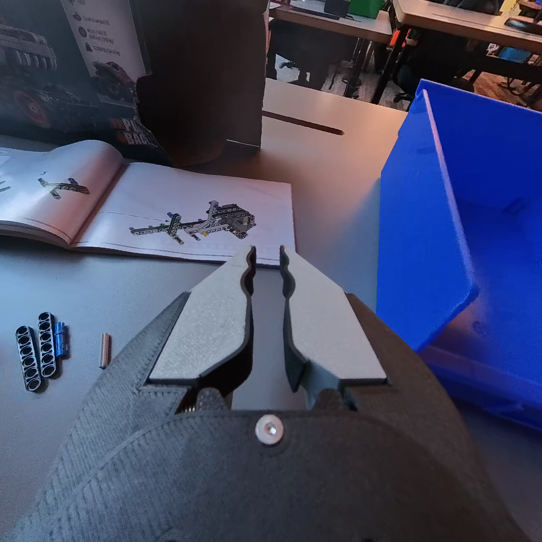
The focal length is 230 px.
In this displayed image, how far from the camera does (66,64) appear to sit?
0.673 feet

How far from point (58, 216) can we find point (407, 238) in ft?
0.894

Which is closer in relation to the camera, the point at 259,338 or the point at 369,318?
the point at 369,318

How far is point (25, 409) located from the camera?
5.24 inches

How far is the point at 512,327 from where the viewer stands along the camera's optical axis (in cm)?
21.0

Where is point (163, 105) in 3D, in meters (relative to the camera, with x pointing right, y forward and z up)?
(-0.107, 0.228, 0.164)

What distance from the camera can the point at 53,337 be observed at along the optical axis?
0.503 ft

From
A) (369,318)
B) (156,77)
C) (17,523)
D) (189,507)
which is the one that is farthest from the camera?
(156,77)

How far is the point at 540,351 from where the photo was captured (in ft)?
0.654

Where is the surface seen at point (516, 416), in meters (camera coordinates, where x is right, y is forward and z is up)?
(0.140, 0.134, -0.083)

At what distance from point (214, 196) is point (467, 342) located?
273 mm

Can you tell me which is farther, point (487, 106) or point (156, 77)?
point (487, 106)

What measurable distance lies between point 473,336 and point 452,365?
102 mm

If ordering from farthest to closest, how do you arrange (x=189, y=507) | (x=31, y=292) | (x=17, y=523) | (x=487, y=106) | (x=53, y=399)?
1. (x=487, y=106)
2. (x=31, y=292)
3. (x=53, y=399)
4. (x=17, y=523)
5. (x=189, y=507)

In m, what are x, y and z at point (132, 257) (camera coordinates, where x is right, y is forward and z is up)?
(-0.120, 0.200, 0.011)

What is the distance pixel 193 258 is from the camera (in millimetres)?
205

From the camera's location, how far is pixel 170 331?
7.7cm

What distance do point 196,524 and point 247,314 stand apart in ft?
0.176

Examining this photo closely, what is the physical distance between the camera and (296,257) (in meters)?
0.120

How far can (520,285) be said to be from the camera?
240mm

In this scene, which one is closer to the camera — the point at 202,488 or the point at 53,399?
the point at 202,488

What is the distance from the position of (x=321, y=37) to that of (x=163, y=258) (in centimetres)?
168.1

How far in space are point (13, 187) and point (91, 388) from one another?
18.6 cm
